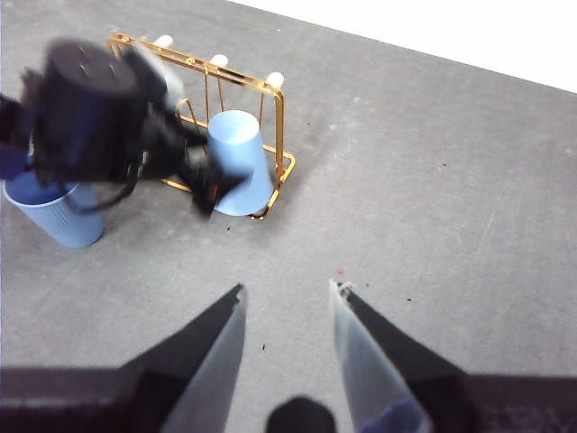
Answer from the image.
Let me check the distance from the surface at column 244, row 210 to the surface at column 242, row 58.
Answer: 0.366 m
Estimate how far from the lens the surface at column 68, row 231 is.
Answer: 0.469 m
what is distance of the surface at column 557, row 365 to the camera
Answer: 0.461 m
Determine whether the surface at column 244, row 210 is positioned farther from the camera than the surface at column 242, row 58. (yes/no)
Answer: no
Find the real distance, not the image one, between the surface at column 557, row 365 and the surface at column 68, row 231.
Answer: 0.577 m
Please tell me the depth of the surface at column 316, row 407 as seen from the camera.
Answer: 0.389 m
Estimate how far from the lens the surface at column 169, row 244 is.
Answer: 0.518 m
Checking: how far is the surface at column 224, row 400 from my camera right now?
Answer: 0.103 m
